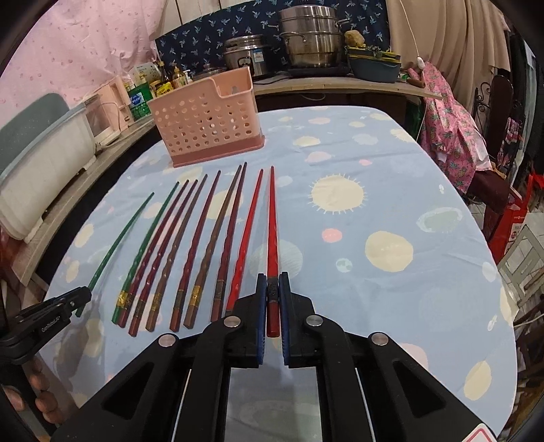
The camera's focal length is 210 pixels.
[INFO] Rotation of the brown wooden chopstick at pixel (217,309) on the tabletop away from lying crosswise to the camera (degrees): 78 degrees
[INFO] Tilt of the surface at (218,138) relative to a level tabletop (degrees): 85 degrees
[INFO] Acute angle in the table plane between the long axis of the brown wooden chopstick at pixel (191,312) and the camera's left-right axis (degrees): 70 degrees
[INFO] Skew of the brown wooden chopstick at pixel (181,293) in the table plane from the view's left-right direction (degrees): 69 degrees
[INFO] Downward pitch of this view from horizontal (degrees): 44 degrees
